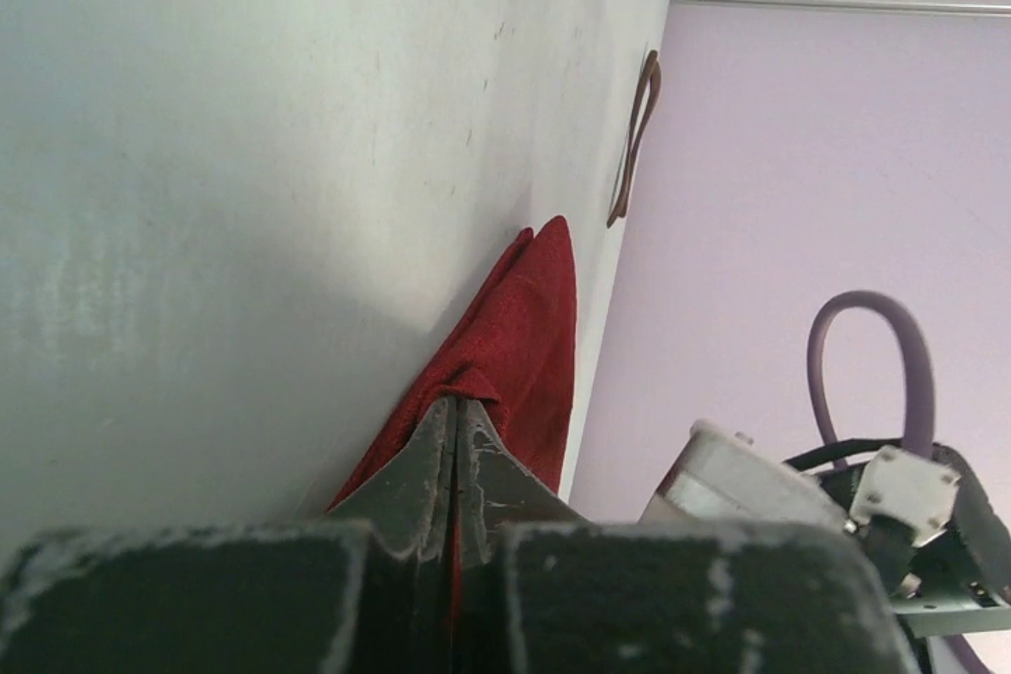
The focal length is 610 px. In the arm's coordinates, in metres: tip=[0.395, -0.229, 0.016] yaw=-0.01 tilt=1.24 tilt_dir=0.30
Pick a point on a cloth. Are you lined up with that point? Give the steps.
Cloth: pixel (503, 361)
Where the gripper would land if it went straight down: (419, 403)
Offset right in the image ≈ 0.032 m
Offset up in the image ≈ -0.007 m (measured in the arm's xy plane; from this camera angle, the point appears above the landing spot)
Image right, in the arm's axes = (cos(yaw), sin(yaw)) = (cos(-0.01), sin(-0.01)) = (1.000, -0.010)
Image up, in the arm's axes = (-sin(yaw), cos(yaw)) = (0.010, 1.000)
Move = offset right × image right + offset up × image up = 0.032 × (1.000, -0.010) + (-0.007) × (0.010, 1.000) = (0.032, -0.007) m
Target = tip + move = (0.395, -0.229) + (0.032, -0.007) = (0.427, -0.236) m
Length of the move = √(0.032² + (-0.007)²) = 0.033 m
Lined up (within 0.02 m)? 0.033 ≥ 0.02, so no
